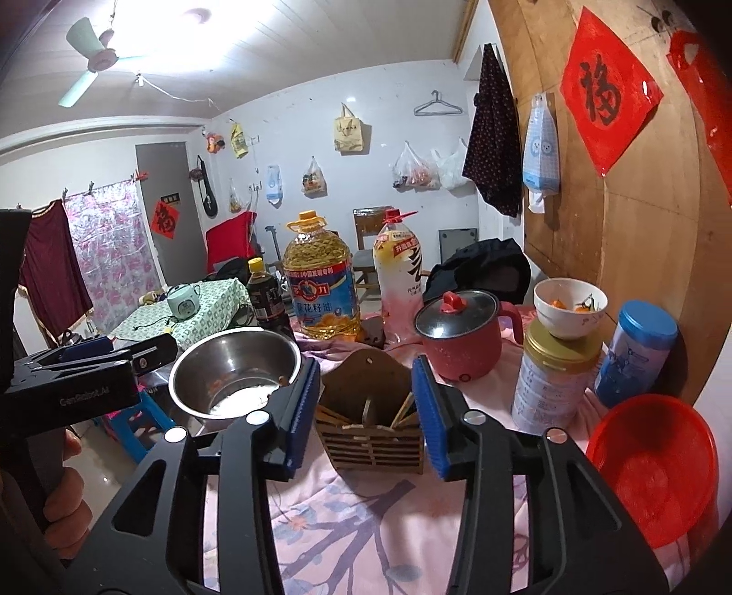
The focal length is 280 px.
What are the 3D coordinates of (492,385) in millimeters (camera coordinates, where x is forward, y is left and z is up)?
(489, -244, -180)

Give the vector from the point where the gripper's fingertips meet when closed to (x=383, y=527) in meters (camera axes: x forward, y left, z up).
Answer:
(0.151, -0.021, -0.279)

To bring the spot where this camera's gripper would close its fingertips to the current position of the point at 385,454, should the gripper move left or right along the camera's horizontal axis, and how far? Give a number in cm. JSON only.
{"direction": "right", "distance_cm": 2.5}

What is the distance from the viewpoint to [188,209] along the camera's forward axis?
2.62m

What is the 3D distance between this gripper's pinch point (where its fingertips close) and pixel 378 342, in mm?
538

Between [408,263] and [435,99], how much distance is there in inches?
88.12

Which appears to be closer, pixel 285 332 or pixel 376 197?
pixel 285 332

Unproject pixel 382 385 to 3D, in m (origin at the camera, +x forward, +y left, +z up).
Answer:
(0.361, -0.021, -0.123)

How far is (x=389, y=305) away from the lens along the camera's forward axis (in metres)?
0.63

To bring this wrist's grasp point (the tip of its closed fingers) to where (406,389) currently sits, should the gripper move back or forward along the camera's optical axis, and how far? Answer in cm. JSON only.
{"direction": "forward", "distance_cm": 22.7}

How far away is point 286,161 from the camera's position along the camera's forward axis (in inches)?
97.99

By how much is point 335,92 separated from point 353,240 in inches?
58.32

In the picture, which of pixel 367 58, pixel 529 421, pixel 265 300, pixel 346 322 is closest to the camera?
pixel 529 421

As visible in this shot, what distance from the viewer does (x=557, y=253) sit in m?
0.81

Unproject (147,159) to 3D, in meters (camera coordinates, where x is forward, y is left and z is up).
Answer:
(1.929, 2.185, 1.325)

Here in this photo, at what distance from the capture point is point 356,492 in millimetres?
340

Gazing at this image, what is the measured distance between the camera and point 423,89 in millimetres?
1978

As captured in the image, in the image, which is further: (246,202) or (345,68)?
(246,202)

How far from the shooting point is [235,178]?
2643 millimetres

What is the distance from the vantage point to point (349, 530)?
0.923 feet

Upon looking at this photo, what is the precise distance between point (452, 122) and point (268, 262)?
92.79 inches

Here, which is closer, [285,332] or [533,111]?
[285,332]

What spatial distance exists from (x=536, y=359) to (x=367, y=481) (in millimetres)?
306

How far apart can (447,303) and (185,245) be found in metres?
3.04

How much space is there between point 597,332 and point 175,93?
2.74 meters

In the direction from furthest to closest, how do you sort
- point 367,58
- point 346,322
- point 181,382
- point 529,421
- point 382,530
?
point 367,58
point 346,322
point 181,382
point 529,421
point 382,530

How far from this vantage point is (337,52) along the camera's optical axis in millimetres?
1605
